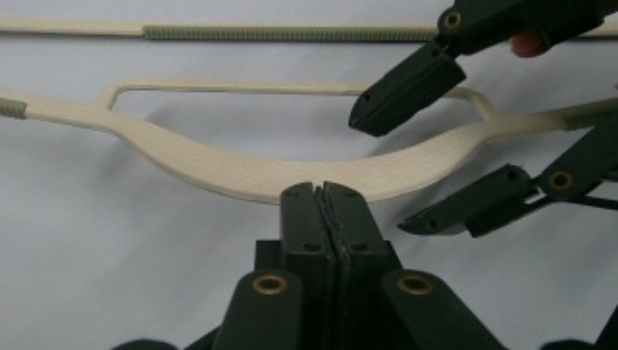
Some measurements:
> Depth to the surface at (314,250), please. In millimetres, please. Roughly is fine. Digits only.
78
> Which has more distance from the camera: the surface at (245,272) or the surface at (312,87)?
surface at (312,87)
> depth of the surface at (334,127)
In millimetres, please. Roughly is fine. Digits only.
191
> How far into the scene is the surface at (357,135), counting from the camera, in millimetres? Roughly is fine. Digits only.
190
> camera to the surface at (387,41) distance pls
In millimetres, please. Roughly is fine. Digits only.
215
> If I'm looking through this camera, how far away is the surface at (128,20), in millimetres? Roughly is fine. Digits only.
210
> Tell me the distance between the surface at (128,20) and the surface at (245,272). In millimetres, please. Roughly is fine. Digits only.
145
